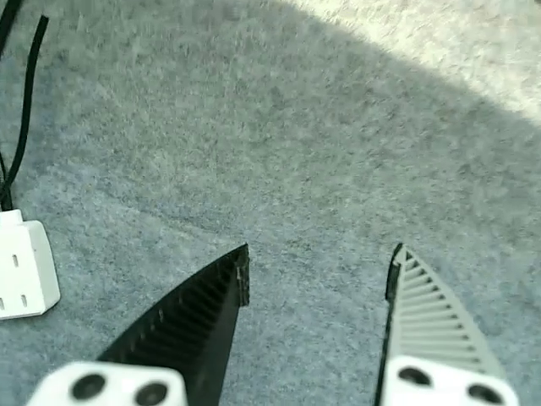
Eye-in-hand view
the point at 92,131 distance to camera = 8 inches
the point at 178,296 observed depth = 4 inches
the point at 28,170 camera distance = 8 inches
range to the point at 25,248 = 8 inches
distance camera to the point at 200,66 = 8 inches
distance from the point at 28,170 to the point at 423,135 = 9 inches
